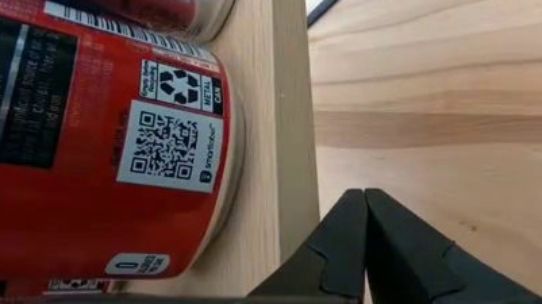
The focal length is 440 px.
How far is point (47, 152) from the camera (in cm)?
8.6
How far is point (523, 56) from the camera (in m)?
0.22
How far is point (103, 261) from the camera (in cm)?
10.0
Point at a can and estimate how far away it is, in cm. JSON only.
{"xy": [72, 133], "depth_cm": 8.8}
